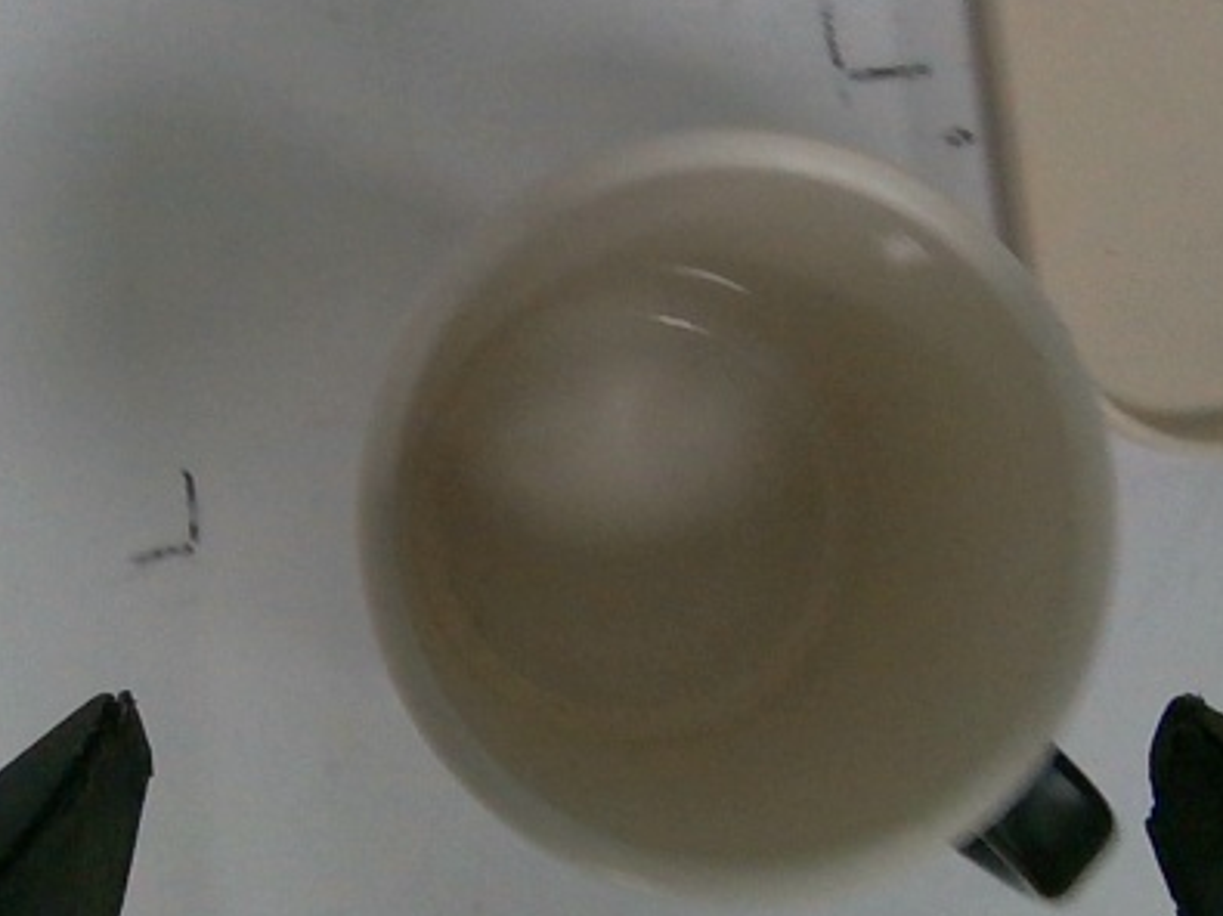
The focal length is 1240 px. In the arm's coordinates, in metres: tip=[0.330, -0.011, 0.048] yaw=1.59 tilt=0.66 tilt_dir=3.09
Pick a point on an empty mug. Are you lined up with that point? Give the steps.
Empty mug: at (735, 502)
Where the gripper would land if lowered straight down: (505, 655)
Error right in the image ≈ 0.044 m
Error up in the image ≈ 0.029 m
Image right, in the arm's axes = (cos(yaw), sin(yaw)) = (cos(1.59), sin(1.59)) = (-0.019, 1.000)
Image up, in the arm's axes = (-sin(yaw), cos(yaw)) = (-1.000, -0.019)
Move = error right × image right + error up × image up = 0.044 × (-0.019, 1.000) + 0.029 × (-1.000, -0.019) = (-0.030, 0.043) m
Goal = tip + move = (0.330, -0.011) + (-0.030, 0.043) = (0.300, 0.032) m
Length of the move = √((-0.030)² + 0.043²) = 0.052 m
Lined up (within 0.02 m)? 0.052 ≥ 0.02, so no
